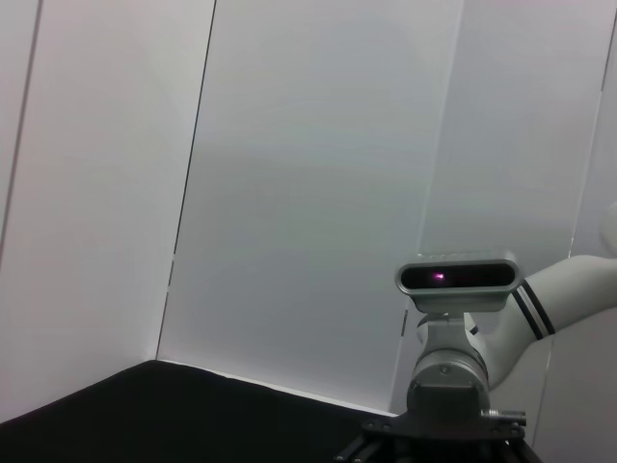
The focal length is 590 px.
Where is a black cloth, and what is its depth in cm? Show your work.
Location: (159, 410)
Endpoints: (34, 411), (358, 411)
Span in pixels = 358 − 34 = 324 px
Real span ≈ 42.0 cm
Distance from the camera = focal length × real span / span in pixels = 590 × 42.0 / 324 = 76.5 cm
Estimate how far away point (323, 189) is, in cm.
90.8
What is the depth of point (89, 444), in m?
0.601
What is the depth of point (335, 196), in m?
0.906
